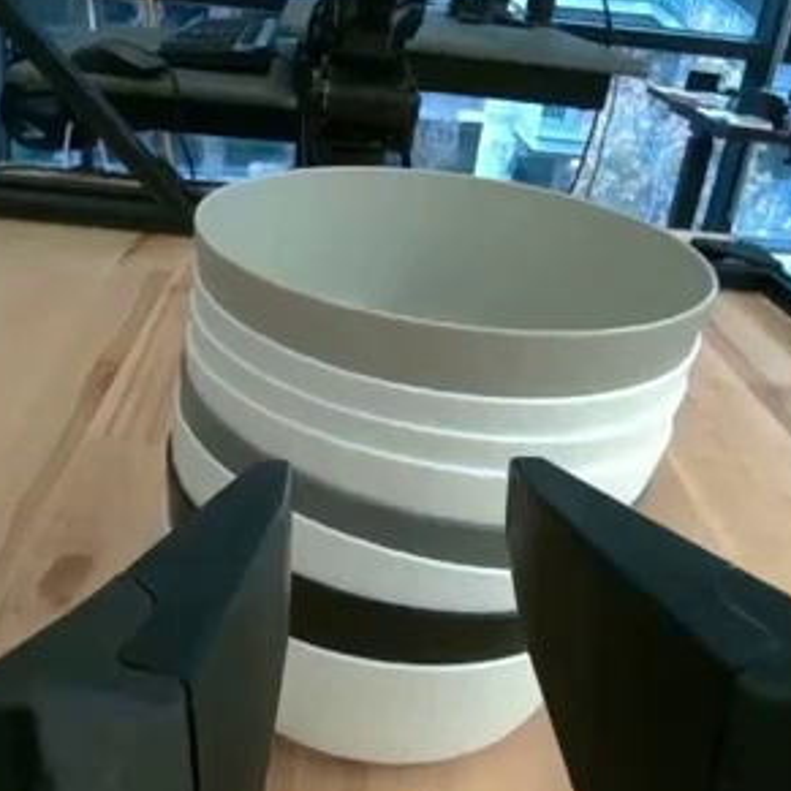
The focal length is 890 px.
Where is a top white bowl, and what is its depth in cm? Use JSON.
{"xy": [452, 284], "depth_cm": 33.6}
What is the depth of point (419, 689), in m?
0.246
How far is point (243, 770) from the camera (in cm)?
7.5
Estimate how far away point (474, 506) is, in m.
0.218
